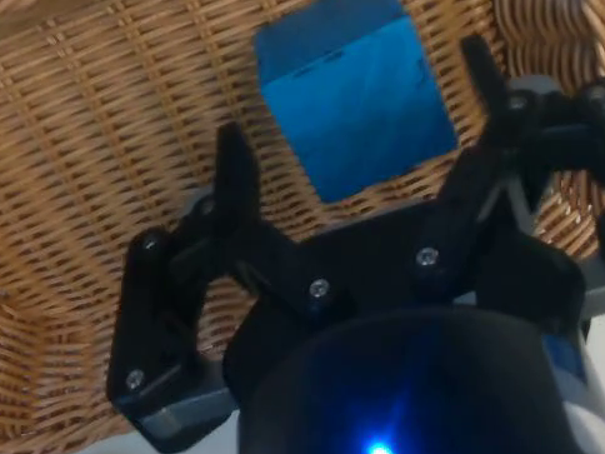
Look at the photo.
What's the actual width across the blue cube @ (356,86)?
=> Roughly 0.050 meters.
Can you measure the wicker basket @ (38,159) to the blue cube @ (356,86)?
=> roughly 0.140 meters
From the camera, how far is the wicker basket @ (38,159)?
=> 0.308 meters or so.
